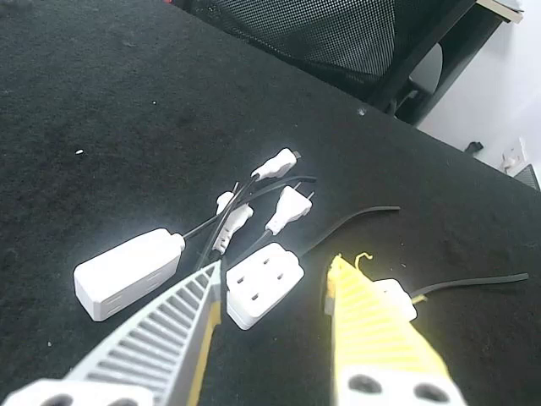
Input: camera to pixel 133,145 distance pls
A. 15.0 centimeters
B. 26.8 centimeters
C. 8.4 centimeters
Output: B
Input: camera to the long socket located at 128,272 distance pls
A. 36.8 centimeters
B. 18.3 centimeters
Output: B
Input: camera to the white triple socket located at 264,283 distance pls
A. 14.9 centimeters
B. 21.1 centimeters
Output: B
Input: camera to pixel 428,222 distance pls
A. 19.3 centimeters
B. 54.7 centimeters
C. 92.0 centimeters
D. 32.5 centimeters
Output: D
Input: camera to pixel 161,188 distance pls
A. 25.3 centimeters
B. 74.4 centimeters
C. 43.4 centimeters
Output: A
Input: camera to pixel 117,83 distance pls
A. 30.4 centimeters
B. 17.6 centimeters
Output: A
